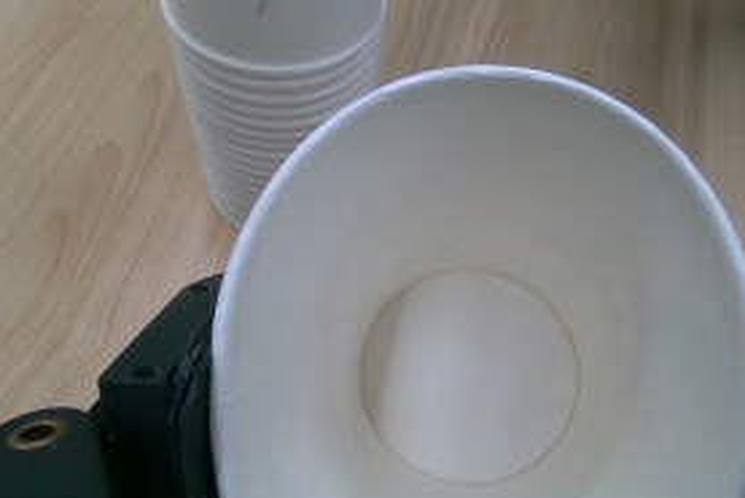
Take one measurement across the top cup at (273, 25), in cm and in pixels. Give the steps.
Actual span ≈ 6.3 cm
Endpoints: (170, 25), (375, 25)
Apparent span = 375 - 170 = 205 px
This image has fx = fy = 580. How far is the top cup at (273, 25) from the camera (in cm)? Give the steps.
Depth = focal length · actual span / apparent span = 580 · 6.3 / 205 = 17.8 cm
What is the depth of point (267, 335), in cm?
8.1
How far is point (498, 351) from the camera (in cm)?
11.2
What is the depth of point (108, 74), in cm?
29.3
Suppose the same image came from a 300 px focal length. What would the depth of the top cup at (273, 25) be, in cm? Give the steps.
Depth = focal length · actual span / apparent span = 300 · 6.3 / 205 = 9.2 cm
